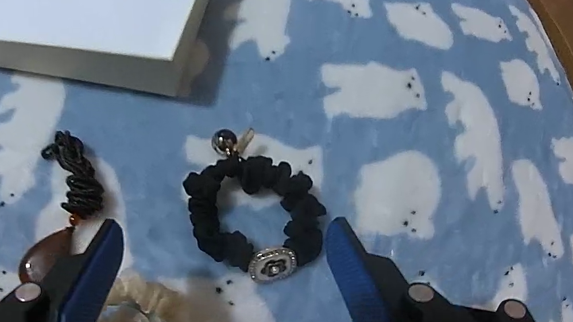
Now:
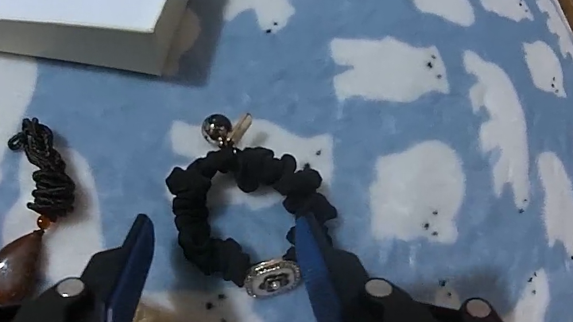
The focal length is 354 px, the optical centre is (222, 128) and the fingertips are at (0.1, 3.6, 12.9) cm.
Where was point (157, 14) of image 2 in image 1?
[174, 45]
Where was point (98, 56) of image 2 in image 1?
[121, 79]
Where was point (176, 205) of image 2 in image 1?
[192, 204]
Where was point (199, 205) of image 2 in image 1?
[210, 204]
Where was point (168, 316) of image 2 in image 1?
[185, 297]
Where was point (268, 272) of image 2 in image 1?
[268, 258]
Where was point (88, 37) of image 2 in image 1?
[112, 62]
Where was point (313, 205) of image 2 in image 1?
[305, 205]
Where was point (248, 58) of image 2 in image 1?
[251, 81]
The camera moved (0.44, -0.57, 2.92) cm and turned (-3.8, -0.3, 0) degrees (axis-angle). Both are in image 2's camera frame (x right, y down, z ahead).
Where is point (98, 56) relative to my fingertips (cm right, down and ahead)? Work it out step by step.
Same point in image 1: (121, 79)
Lens distortion: too large to triangulate
Depth by eye ≈ 16.1 cm
Right of the camera ≈ -6.0 cm
Down from the camera ≈ -3.5 cm
From the fingertips = (right, down, depth) − fingertips = (-6.0, -3.5, 16.1) − (0.1, 3.6, 12.9) = (-6.1, -7.1, 3.2) cm
Would the fingertips close on that exact spot? no
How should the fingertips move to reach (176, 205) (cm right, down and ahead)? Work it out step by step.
Same point in image 1: (192, 204)
Lens distortion: small
Without the rotation = (192, 204) rotated by (3.8, 0.3, 0) degrees = (194, 180)
Shift in y = 180 − 205 = -25 px
Pixels from centre = 180 − 128 = 52 px
Depth = (focal length × move down − pixels from centre × move ahead) / shift = (354 × (-0.57) − 52 × 2.92) / (-25) = (-201.78 − 151.84) / (-25) = -353.62 / (-25) = 14.1 cm
Right of the camera = (x − centre x) × depth / focal length = (176 − 222) × 14.1 / 354 = -1.8 cm
Down from the camera = (y − centre y) × depth / focal length = (205 − 128) × 14.1 / 354 = 3.1 cm
From the fingertips = (right, down, depth) − fingertips = (-1.8, 3.1, 14.1) − (0.1, 3.6, 12.9) = (-1.9, -0.5, 1.2) cm
Would the fingertips close on that exact spot? maybe
